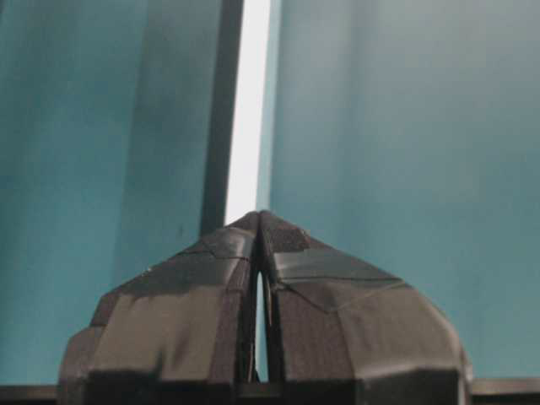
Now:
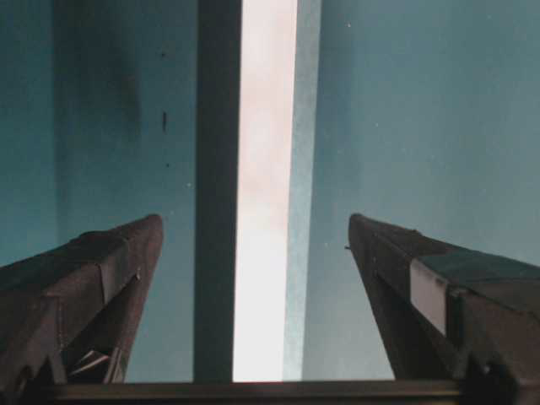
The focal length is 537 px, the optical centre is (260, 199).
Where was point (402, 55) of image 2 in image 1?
[316, 184]
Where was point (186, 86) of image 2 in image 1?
[195, 193]
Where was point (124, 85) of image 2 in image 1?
[160, 191]
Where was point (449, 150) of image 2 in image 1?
[344, 237]
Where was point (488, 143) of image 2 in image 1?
[366, 235]
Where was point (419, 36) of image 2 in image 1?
[325, 175]
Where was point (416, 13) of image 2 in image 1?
[323, 163]
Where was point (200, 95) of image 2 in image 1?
[203, 199]
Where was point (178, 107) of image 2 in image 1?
[190, 204]
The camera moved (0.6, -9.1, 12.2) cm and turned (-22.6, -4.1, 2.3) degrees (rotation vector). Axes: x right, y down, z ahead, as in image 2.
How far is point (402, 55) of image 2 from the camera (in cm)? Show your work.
In image 1: (316, 184)
Lens distortion: small
Without the rotation = (316, 184) rotated by (22.6, 4.1, -2.3) degrees = (358, -47)
Shift in y = -47 - 55 = -102 px
Pixels from centre = -47 - 199 = -246 px
Depth = (focal length * move down - pixels from centre * move ahead) / shift = (537 * (-9.1) - (-246) * 12.2) / (-102) = (-4886.7 - (-3001.2)) / (-102) = -1885.5 / (-102) = 18.5 cm
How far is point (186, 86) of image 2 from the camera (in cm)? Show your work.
In image 1: (195, 193)
Lens distortion: small
Without the rotation = (195, 193) rotated by (22.6, 4.1, -2.3) degrees = (226, -29)
Shift in y = -29 - 86 = -115 px
Pixels from centre = -29 - 199 = -228 px
Depth = (focal length * move down - pixels from centre * move ahead) / shift = (537 * (-9.1) - (-228) * 12.2) / (-115) = (-4886.7 - (-2781.6)) / (-115) = -2105.1 / (-115) = 18.3 cm
